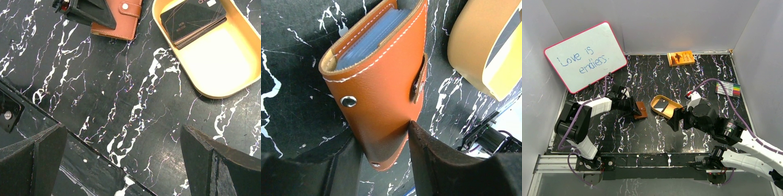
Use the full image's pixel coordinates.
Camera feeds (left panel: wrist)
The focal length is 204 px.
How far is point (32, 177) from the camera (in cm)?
9.7
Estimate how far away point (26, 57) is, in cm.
45.4
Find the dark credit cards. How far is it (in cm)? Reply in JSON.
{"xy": [194, 15], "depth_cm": 30.8}
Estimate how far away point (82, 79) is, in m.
0.40
